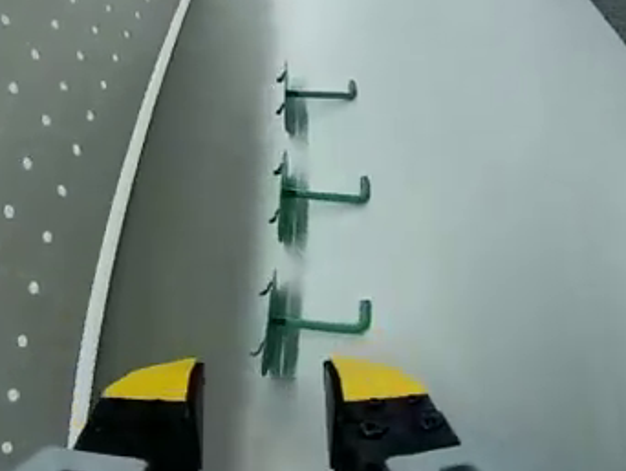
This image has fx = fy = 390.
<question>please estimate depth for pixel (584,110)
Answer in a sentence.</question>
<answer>Its depth is about 17.4 cm.</answer>
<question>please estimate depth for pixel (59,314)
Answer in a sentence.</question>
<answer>Its depth is about 15.5 cm.</answer>
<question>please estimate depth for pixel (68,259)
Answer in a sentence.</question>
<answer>Its depth is about 16.5 cm.</answer>
